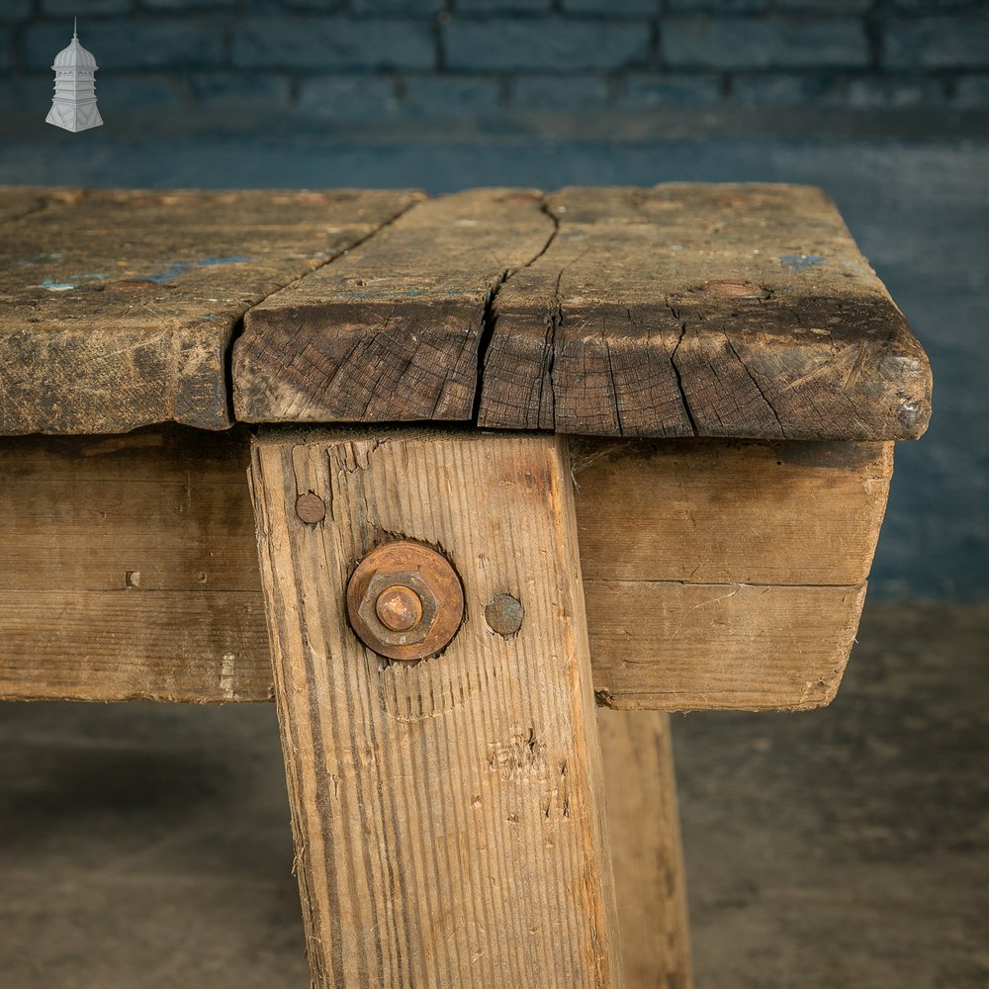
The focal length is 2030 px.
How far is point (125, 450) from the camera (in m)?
0.70
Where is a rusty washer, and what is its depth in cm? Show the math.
Location: (404, 600)
Edges: (382, 545), (428, 655)
Apparent size = sqrt((428 - 382)^2 + (655 - 545)^2) = 119 px
Physical size ≈ 3.8 cm
Distance = focal length * physical size / apparent size = 2030 * 3.8 / 119 = 64.8 cm
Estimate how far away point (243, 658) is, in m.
0.72
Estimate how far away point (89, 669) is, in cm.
72.8
